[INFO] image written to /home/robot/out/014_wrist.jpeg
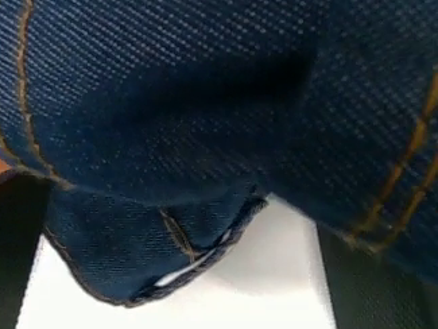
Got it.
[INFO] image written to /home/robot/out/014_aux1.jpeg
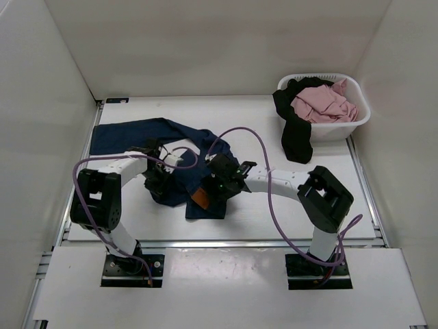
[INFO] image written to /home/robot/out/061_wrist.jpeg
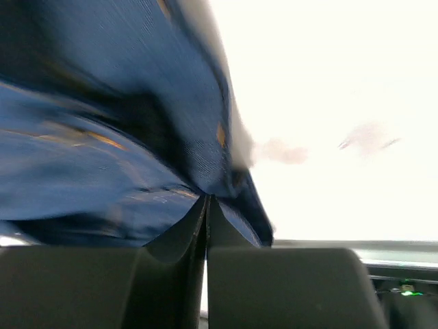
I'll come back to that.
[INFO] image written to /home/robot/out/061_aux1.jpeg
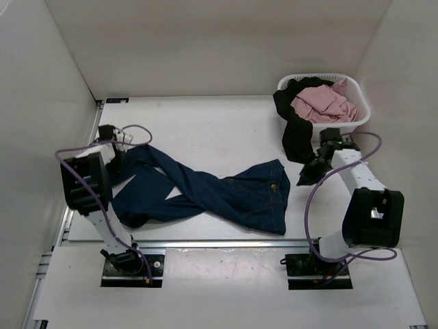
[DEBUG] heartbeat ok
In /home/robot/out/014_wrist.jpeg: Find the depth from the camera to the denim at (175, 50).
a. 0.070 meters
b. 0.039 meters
a. 0.070 meters
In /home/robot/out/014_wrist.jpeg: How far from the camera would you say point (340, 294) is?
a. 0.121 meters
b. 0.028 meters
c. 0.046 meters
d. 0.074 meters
a. 0.121 meters
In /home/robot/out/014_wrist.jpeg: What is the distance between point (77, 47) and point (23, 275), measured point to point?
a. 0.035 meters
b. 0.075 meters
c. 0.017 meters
b. 0.075 meters
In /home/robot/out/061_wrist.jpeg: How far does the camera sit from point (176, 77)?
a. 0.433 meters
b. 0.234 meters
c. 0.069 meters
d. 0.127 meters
d. 0.127 meters
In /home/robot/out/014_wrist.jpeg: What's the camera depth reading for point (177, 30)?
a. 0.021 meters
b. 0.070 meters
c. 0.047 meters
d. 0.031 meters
b. 0.070 meters
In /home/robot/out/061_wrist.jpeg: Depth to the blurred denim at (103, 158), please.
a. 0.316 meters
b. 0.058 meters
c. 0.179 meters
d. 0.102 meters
c. 0.179 meters
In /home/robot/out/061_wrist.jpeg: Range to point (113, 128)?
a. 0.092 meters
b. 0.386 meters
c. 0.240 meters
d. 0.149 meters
d. 0.149 meters
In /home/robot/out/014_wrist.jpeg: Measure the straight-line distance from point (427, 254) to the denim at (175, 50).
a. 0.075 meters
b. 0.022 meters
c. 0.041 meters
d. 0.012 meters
c. 0.041 meters
